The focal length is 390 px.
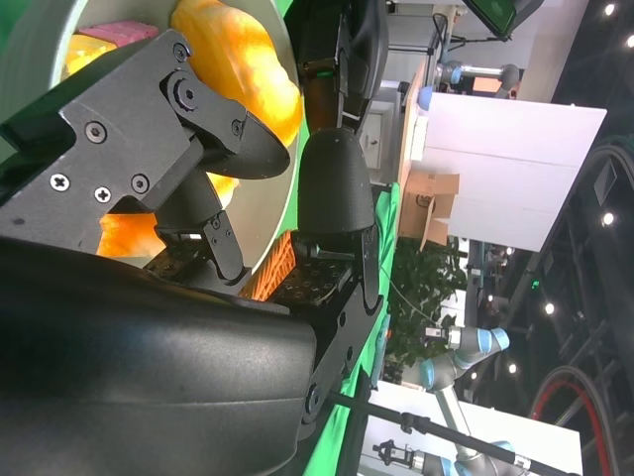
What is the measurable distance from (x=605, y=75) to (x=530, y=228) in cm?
311.1

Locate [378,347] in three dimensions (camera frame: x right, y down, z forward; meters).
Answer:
(0.251, 0.486, 1.692)

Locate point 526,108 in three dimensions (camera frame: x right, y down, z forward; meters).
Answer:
(1.183, -0.741, 2.206)

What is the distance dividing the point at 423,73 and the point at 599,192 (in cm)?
321.0

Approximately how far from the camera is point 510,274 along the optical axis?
4889 millimetres

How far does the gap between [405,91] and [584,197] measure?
11.662 feet

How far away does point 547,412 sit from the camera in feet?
14.097

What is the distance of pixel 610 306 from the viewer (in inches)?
145.27

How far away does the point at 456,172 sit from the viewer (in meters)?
2.526

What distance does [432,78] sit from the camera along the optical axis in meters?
2.449

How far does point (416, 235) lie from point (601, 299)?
263.4 cm

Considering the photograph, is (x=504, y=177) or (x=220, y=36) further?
(x=504, y=177)

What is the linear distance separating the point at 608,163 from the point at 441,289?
2266 mm

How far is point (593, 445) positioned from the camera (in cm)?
355.5

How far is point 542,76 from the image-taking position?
4.560 m

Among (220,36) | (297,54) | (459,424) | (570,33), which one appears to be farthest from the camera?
(570,33)

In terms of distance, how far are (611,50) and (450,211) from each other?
140.38 inches

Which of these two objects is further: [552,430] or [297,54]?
[552,430]

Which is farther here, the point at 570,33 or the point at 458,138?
the point at 570,33

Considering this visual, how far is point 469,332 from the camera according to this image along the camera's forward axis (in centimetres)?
125.9

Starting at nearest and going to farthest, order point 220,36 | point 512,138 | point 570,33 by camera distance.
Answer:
point 220,36
point 512,138
point 570,33

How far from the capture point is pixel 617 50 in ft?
13.971

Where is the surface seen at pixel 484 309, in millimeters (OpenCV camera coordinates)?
(2052, 917, 4824)
